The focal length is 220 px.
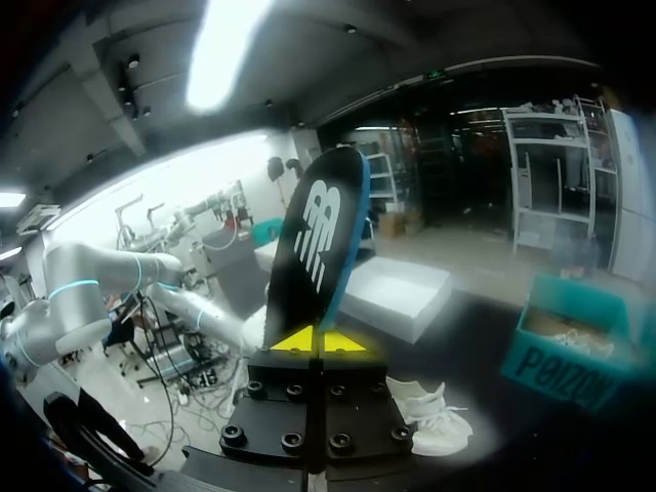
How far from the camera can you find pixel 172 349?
4.531ft

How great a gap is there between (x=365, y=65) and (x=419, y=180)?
2225mm

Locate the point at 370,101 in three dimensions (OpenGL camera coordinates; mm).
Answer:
(940, 2778, -3402)

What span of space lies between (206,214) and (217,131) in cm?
181.3

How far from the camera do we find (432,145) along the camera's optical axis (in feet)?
11.286

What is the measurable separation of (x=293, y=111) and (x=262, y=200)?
2.405 meters

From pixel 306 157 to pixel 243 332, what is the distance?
16.595ft

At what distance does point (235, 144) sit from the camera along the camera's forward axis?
397.7cm

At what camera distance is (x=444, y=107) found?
276.5cm

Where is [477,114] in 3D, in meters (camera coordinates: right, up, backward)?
(2.610, 2.225, -2.406)

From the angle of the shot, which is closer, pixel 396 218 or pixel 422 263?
pixel 422 263

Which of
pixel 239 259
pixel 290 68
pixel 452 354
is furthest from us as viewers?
pixel 290 68

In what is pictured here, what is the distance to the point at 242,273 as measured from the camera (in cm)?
144.8

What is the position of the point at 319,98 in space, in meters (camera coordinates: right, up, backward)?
(-0.047, 3.168, -3.857)

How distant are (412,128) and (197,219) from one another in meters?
4.174

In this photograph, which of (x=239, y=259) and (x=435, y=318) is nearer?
(x=435, y=318)

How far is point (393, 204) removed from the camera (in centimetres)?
347.4

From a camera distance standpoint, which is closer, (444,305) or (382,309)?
(382,309)

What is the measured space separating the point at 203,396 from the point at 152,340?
0.843 meters

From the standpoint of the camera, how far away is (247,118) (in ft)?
13.110

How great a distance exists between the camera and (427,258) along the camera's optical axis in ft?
8.180

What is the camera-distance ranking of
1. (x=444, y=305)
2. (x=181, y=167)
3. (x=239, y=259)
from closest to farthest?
1. (x=444, y=305)
2. (x=239, y=259)
3. (x=181, y=167)

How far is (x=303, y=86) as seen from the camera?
3509 millimetres
